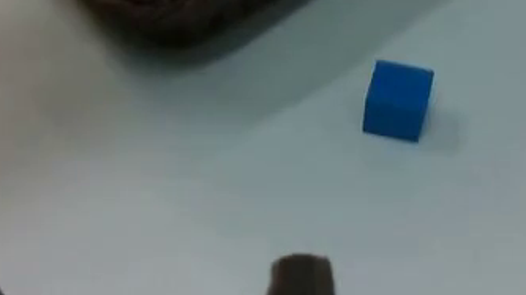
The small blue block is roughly 2.9cm across.
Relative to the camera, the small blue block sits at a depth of 46.1cm.
